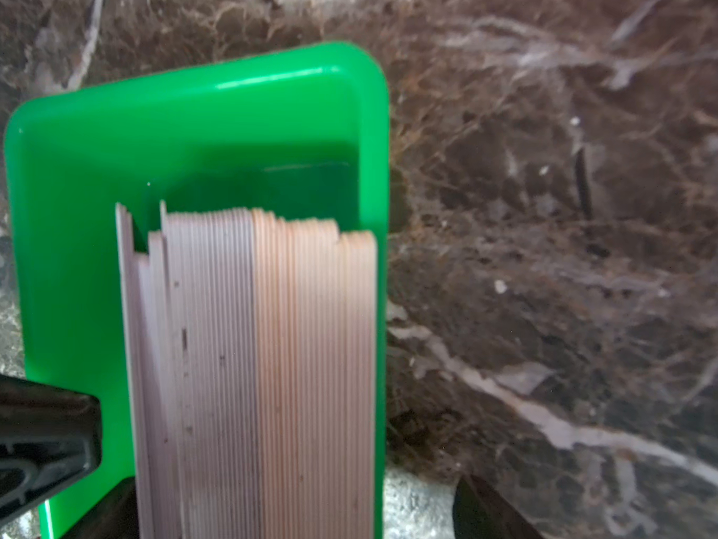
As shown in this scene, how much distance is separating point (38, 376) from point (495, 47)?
0.15 meters

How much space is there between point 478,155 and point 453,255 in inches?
1.01

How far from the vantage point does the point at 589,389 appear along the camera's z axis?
0.340 ft

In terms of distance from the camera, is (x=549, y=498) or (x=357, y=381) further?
(x=549, y=498)

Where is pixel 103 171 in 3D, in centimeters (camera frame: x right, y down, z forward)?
(-7.8, -2.8, 9.7)

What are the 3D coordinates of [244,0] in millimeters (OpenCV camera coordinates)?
(-36, -78, 110)

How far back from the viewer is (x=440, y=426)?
0.355 ft

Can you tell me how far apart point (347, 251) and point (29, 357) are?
0.293ft

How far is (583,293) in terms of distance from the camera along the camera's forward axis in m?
0.10

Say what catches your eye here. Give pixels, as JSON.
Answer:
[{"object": "tray wall", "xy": [179, 115]}]

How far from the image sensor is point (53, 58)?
0.12 m

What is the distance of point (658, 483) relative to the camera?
0.10 m

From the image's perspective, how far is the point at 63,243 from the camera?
0.09 meters

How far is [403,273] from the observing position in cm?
10.8

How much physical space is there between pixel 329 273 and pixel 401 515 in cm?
8.7

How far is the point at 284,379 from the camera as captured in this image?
0.07m

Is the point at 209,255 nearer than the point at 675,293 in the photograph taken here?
Yes

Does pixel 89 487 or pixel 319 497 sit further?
pixel 89 487
